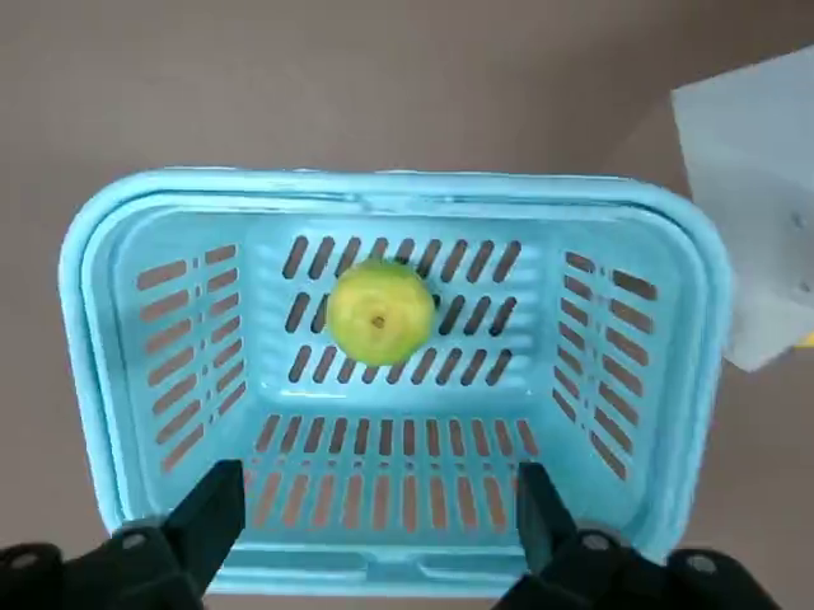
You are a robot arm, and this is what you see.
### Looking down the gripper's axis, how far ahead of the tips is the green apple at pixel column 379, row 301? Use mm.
206

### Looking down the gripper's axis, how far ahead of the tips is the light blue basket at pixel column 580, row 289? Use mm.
218

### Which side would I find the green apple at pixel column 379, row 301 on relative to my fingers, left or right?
left

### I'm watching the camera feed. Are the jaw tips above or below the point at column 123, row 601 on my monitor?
above

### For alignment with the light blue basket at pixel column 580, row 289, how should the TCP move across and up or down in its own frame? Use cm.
13.1 to the right, 4.1 up

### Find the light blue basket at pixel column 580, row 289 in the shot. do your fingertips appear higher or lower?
lower

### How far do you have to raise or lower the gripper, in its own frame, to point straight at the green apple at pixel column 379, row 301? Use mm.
32 up

